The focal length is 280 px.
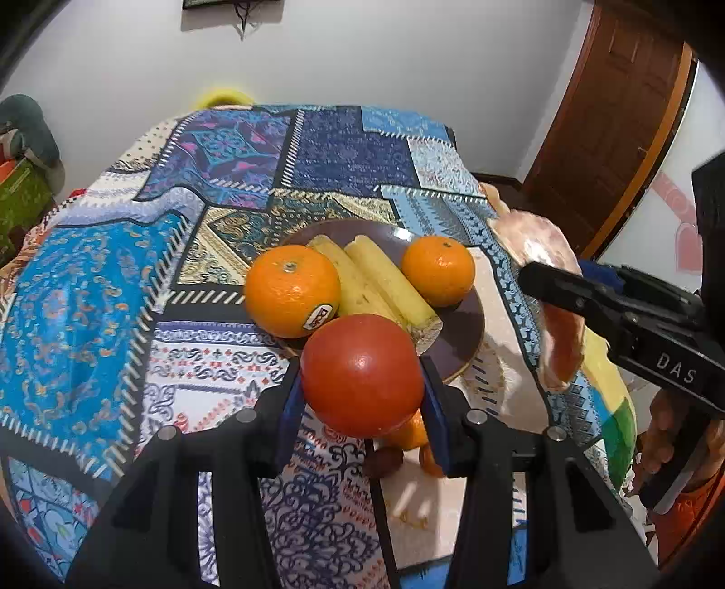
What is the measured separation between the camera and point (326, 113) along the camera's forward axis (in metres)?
0.469

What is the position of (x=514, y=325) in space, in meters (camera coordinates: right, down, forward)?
(0.158, 0.034, 0.261)

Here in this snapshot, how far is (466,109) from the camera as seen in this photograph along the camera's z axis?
1.291 meters

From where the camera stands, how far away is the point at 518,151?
66.33 inches

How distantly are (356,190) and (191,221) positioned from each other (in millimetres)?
227

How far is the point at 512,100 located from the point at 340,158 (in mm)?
1677

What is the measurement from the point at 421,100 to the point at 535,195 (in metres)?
1.218

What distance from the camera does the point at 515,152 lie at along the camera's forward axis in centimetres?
169.0

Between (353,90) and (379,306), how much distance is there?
127.9cm

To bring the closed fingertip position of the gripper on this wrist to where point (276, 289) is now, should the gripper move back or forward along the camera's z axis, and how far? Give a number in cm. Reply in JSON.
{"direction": "forward", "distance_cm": 2.7}

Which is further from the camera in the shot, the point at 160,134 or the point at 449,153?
the point at 449,153

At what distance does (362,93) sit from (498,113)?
0.942m

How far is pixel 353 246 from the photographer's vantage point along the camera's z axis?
0.773 feet

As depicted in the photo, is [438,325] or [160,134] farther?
[160,134]

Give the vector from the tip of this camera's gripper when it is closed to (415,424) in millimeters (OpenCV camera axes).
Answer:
(32, 47, 26)

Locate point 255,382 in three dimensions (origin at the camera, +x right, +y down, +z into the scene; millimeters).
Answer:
(-76, 63, 177)

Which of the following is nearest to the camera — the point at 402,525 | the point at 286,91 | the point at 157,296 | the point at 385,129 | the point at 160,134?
the point at 402,525

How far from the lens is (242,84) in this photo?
84.1cm

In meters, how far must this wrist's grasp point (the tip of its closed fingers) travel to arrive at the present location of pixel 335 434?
0.072

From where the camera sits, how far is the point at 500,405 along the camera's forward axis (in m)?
0.200

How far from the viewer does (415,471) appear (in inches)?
6.21

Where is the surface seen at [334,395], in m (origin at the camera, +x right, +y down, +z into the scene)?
(-0.009, 0.033, 0.085)

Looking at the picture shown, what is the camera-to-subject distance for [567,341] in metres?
0.115

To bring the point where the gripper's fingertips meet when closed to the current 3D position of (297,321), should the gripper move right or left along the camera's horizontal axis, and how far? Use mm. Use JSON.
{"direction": "left", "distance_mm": 39}

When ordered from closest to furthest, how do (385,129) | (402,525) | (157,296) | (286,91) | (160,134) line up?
(402,525), (157,296), (160,134), (385,129), (286,91)

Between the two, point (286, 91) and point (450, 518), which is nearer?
point (450, 518)

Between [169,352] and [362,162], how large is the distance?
0.384 m
